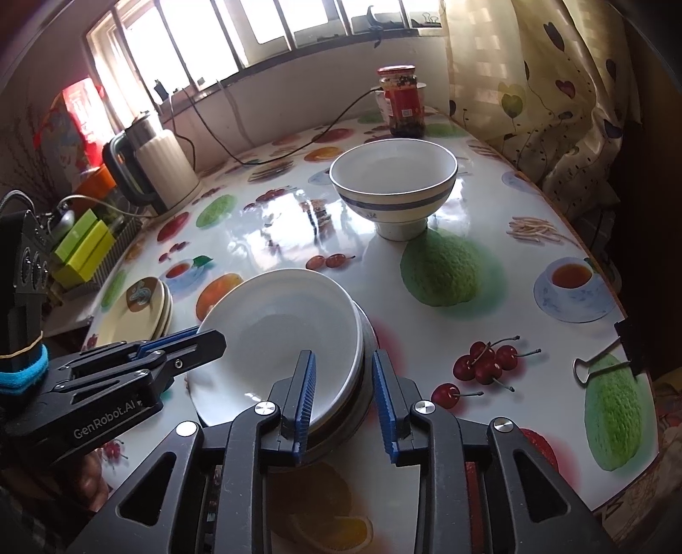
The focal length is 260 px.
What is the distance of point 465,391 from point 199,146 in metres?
0.801

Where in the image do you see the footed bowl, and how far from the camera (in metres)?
(392,186), 0.238 metres

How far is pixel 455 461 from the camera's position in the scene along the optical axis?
0.169 feet

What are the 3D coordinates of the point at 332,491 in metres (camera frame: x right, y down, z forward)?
(-0.005, 0.125, 0.127)

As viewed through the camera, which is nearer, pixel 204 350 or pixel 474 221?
pixel 204 350

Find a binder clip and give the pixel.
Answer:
(605,358)

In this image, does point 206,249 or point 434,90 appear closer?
point 206,249

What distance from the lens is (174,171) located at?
43.4cm

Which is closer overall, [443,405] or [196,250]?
[443,405]

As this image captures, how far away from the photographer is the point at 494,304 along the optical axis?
0.177 meters

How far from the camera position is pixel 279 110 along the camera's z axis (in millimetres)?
539

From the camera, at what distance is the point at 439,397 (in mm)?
149

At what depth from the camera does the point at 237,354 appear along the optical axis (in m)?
0.163

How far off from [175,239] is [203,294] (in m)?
0.201

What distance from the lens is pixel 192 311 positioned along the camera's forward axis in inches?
10.27

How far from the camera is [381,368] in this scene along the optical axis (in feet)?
0.332

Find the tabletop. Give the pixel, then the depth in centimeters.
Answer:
(490, 315), 17.2 centimeters

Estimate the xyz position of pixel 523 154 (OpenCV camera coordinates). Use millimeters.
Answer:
(364, -268, 375)

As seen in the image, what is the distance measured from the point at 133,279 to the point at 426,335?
1.551 ft

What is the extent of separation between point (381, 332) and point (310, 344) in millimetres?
59
